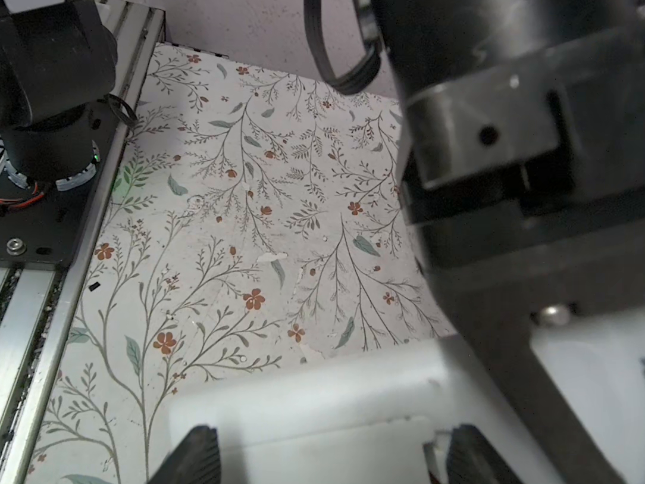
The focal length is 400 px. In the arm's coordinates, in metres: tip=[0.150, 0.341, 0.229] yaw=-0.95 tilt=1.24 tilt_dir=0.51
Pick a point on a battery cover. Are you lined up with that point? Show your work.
Battery cover: at (324, 467)
Spot straight below the gripper: (324, 454)
Error right in the image: about 0.001 m
Error up in the image: about -0.002 m
Image right, in the arm's axes = (cos(yaw), sin(yaw)) = (cos(-0.95), sin(-0.95)) = (0.582, -0.813)
Image up, in the arm's axes = (-sin(yaw), cos(yaw)) = (0.813, 0.582)
Move = error right * image right + error up * image up = 0.001 * (0.582, -0.813) + (-0.002) * (0.813, 0.582) = (-0.001, -0.002) m
Target = tip + move = (0.150, 0.341) + (-0.001, -0.002) = (0.149, 0.339) m
Length of the move = sqrt((-0.001)^2 + (-0.002)^2) = 0.002 m
Lined up (within 0.02 m)? 0.002 < 0.02, so yes
